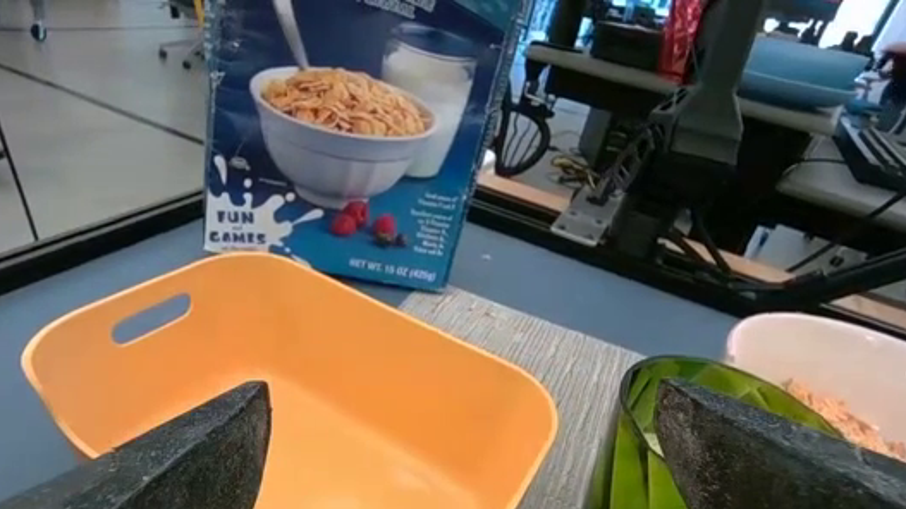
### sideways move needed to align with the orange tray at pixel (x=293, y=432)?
Left by 7.8 cm

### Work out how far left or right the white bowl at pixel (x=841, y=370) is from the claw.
Right by 25.8 cm

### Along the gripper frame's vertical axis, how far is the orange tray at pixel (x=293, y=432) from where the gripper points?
Down by 10.9 cm

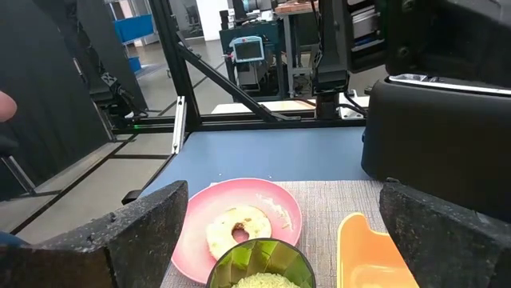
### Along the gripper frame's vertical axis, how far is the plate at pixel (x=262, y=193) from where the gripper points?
Down by 17.1 cm

